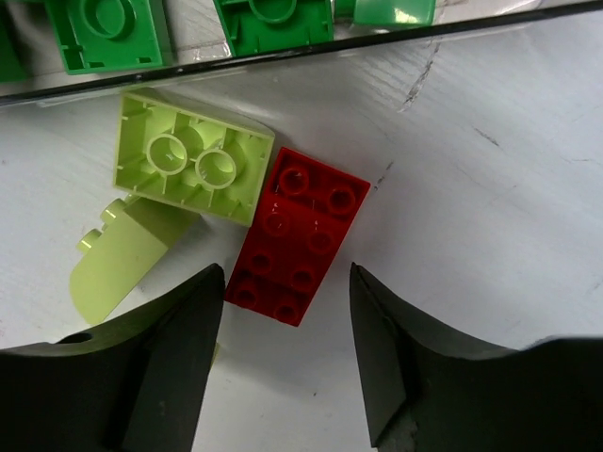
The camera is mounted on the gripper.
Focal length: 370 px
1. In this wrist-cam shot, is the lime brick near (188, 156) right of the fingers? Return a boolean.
False
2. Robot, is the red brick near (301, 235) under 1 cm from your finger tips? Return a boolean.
False
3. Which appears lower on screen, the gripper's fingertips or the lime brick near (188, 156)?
The gripper's fingertips.
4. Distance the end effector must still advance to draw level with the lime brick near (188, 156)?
Around 1.0 cm.
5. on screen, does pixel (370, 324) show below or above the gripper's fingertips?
Below.
